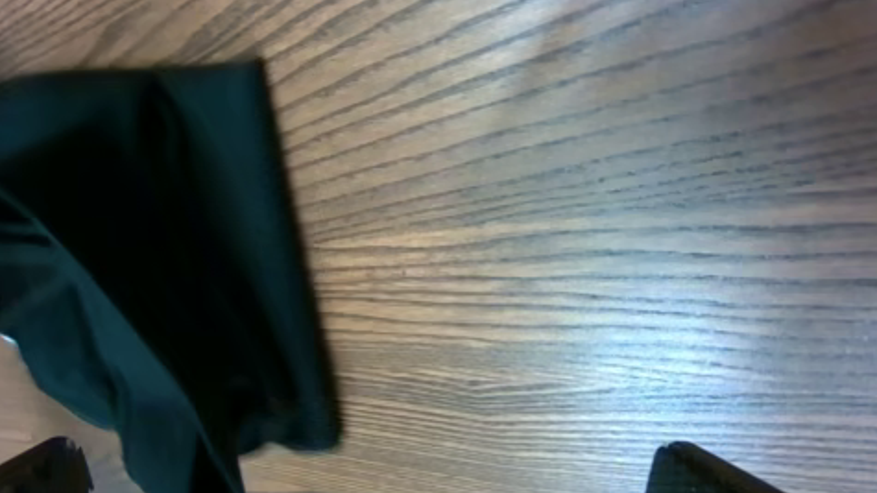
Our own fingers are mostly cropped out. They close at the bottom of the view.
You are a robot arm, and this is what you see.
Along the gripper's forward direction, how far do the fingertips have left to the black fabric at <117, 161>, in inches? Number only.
7.7
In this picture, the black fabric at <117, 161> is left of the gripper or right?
left
